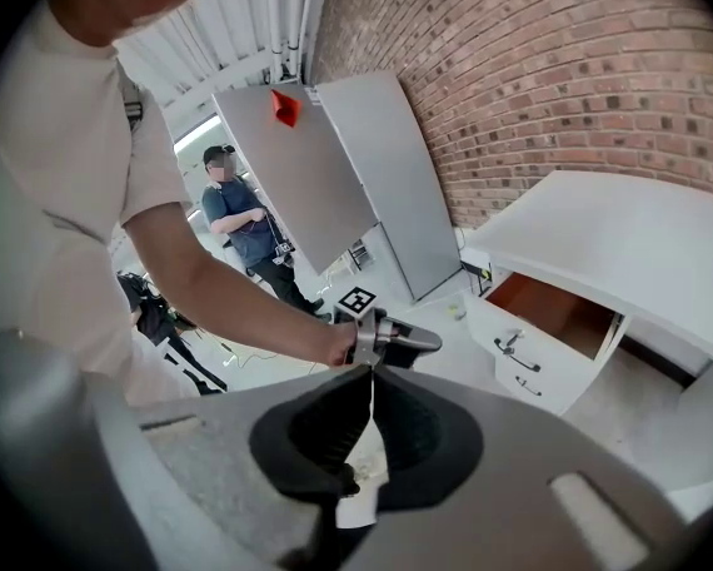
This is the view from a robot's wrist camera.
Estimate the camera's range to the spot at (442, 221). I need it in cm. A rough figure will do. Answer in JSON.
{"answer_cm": 120}
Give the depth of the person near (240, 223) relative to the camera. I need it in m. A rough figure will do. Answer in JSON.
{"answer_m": 1.17}
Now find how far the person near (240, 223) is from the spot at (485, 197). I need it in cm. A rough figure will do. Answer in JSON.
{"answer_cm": 157}
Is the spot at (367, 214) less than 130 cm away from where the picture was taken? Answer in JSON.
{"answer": true}
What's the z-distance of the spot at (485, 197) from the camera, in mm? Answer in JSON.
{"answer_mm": 875}
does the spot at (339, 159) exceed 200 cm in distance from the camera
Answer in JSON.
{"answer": false}
